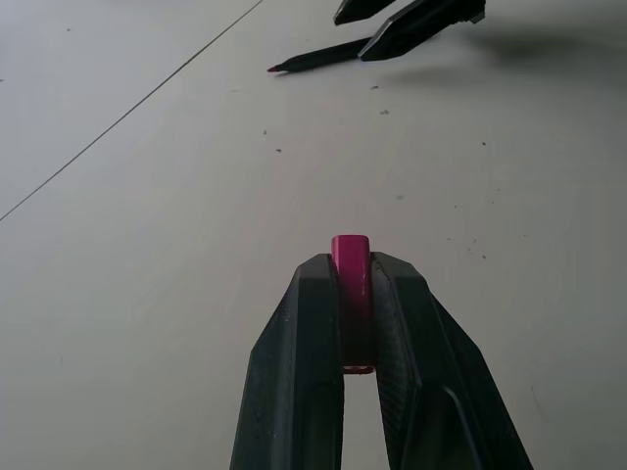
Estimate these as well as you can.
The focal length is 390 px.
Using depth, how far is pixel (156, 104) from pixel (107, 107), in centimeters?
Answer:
Best guess: 3.5 cm.
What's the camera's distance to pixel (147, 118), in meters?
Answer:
Roughly 0.254 m.
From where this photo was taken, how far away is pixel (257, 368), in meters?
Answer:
Close to 0.065 m.
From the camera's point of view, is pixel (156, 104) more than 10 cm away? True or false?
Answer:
true
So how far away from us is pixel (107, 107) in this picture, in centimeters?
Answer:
Roughly 26.4 cm from the viewpoint.
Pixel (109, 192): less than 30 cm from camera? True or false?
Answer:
true
